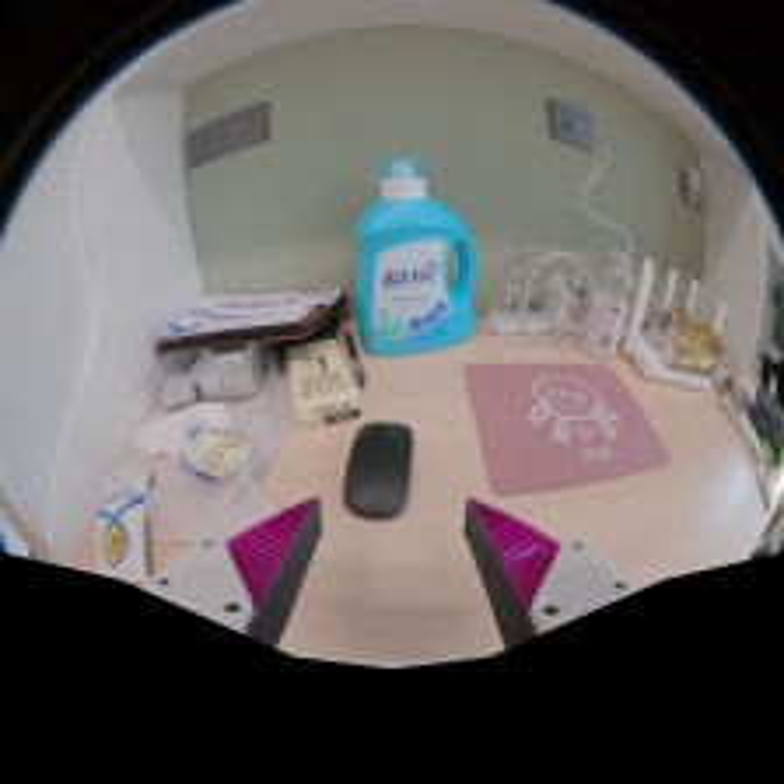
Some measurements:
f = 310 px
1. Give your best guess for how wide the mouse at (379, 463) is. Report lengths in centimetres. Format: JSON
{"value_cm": 5.6}
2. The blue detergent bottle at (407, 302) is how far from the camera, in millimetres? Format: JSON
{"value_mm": 394}
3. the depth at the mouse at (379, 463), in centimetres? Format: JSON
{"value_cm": 26.6}
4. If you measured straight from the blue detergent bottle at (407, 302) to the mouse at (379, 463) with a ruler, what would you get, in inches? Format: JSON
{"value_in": 8.8}
